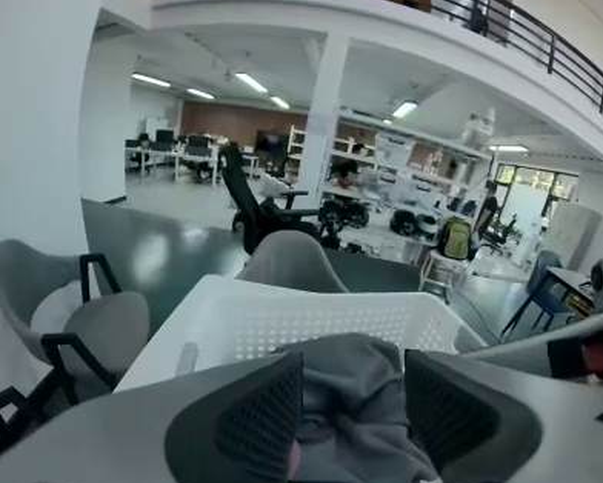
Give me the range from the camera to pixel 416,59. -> That's 1.88 m.
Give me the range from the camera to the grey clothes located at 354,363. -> That's 0.29 m.
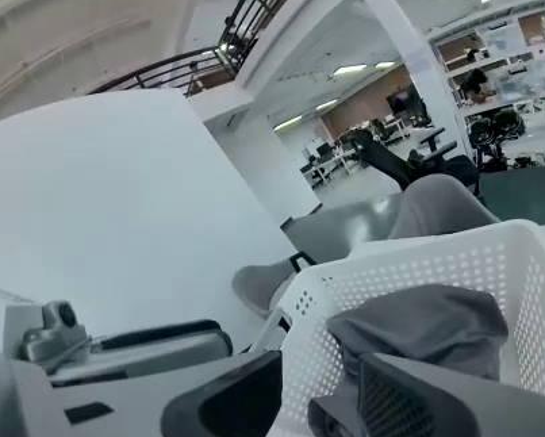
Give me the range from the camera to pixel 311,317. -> That's 0.33 m.
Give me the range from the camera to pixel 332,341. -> That's 0.33 m.
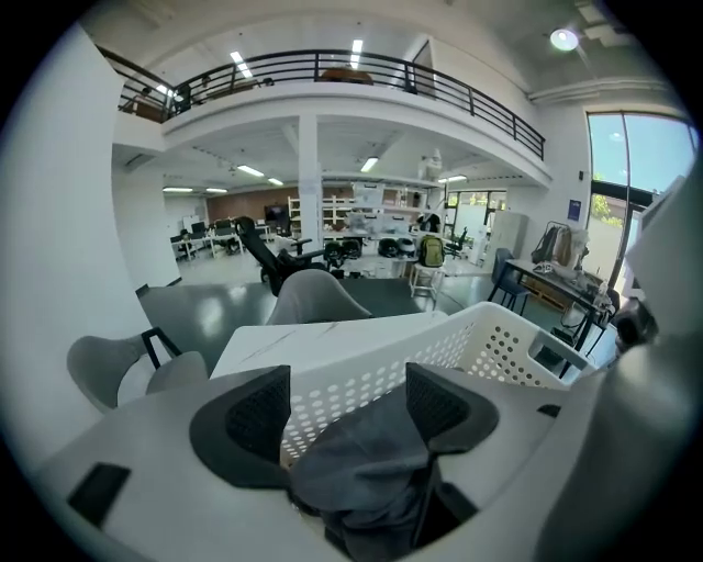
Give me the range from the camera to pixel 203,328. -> That's 1.62 m.
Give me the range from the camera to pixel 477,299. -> That's 2.42 m.
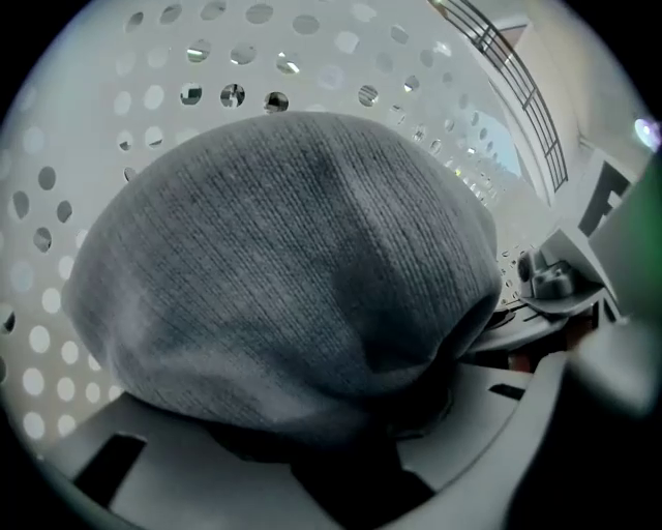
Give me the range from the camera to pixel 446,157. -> That's 1.85 m.
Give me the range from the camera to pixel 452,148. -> That's 1.72 m.
